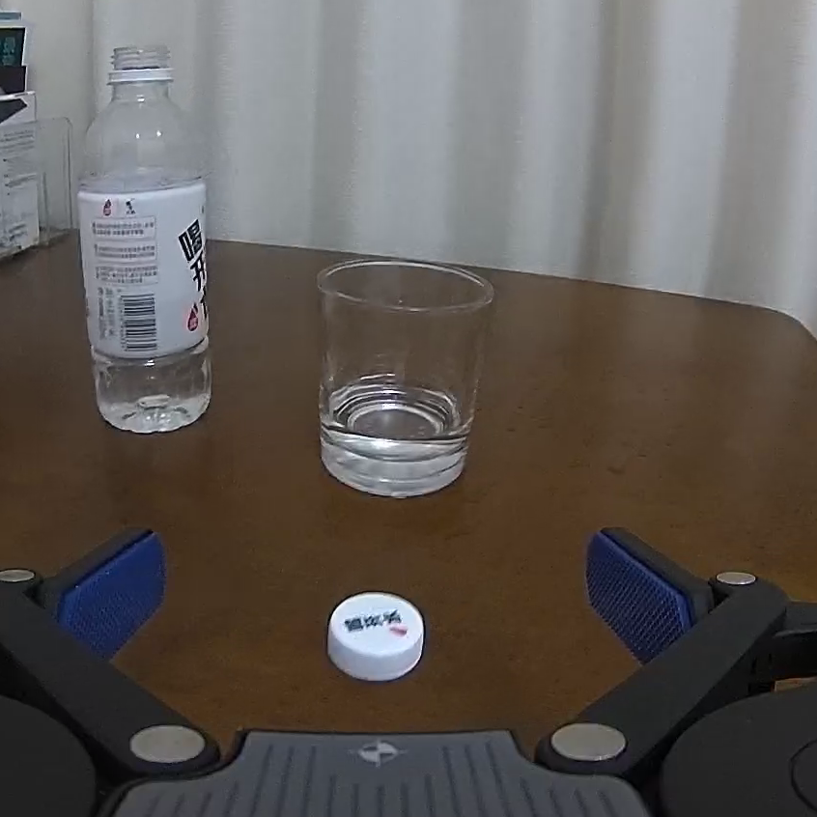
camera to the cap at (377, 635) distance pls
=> 207 mm, roughly.
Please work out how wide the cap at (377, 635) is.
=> 30 mm, roughly.
